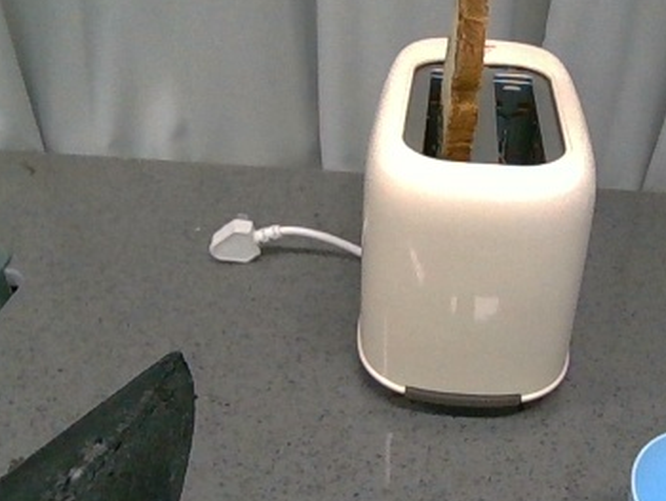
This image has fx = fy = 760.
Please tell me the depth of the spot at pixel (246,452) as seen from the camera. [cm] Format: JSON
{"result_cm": 45.6}
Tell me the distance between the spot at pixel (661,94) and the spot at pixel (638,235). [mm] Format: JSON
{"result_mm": 132}
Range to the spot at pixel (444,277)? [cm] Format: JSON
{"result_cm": 41.5}
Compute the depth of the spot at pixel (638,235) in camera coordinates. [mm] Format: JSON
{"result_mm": 632}
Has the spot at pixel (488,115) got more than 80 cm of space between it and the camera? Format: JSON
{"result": false}
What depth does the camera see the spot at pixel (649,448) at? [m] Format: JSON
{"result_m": 0.336}
